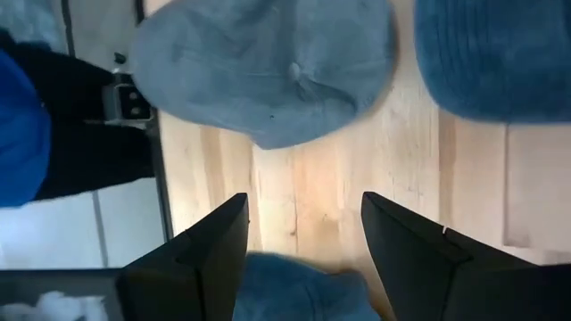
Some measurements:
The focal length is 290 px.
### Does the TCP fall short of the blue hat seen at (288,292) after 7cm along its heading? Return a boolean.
True

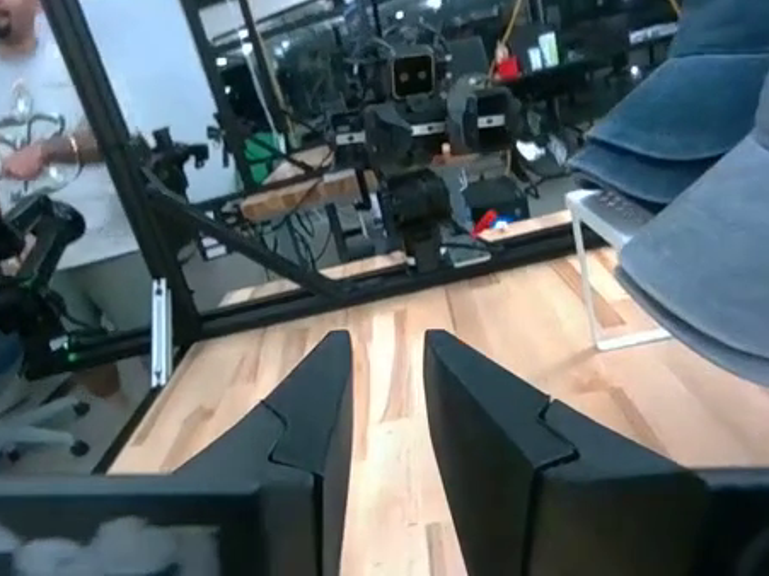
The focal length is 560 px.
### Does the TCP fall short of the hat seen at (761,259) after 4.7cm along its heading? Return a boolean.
True

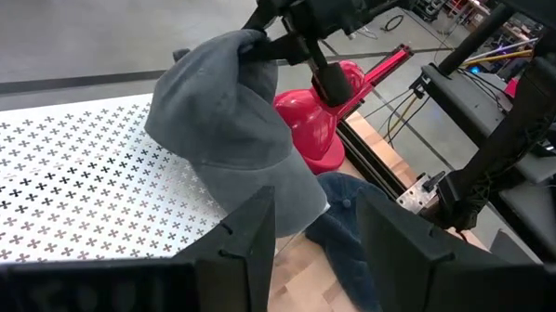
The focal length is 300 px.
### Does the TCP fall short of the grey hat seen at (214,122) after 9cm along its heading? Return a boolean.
True

